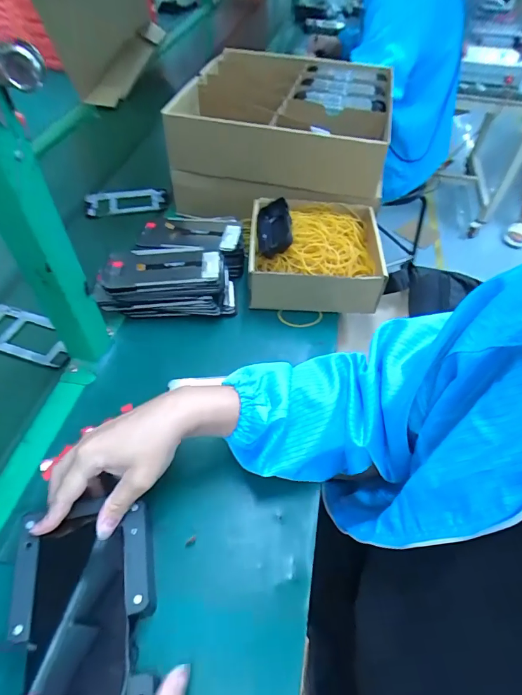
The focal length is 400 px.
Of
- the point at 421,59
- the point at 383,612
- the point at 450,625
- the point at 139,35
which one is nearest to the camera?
the point at 450,625

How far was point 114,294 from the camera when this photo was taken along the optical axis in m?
0.55

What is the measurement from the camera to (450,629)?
0.24 meters

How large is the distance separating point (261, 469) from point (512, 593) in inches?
9.01

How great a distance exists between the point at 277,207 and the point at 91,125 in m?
0.76

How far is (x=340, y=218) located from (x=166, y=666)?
600mm

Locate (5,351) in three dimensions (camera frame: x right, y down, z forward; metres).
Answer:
(-0.355, 0.006, 0.550)

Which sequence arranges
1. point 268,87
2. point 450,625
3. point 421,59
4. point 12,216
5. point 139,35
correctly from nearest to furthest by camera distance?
point 450,625 → point 12,216 → point 268,87 → point 421,59 → point 139,35

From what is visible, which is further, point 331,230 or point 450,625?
point 331,230

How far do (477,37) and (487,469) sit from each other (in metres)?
2.21

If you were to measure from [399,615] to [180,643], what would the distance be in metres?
0.19

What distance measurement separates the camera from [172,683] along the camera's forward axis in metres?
0.28

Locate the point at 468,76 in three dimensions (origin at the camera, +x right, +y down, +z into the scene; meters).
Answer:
(0.856, -1.114, 1.662)

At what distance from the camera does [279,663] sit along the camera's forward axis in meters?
0.33

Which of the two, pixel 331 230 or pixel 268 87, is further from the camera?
pixel 268 87

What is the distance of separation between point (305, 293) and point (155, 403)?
29.5cm

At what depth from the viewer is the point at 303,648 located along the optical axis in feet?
1.11

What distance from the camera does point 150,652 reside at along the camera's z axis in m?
0.33

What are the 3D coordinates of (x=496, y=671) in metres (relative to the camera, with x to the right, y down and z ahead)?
(0.124, 0.170, 0.202)

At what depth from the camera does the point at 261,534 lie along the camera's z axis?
396 mm

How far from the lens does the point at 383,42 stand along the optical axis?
1.02m

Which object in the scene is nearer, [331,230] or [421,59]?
[331,230]

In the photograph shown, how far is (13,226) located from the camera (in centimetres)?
37.4
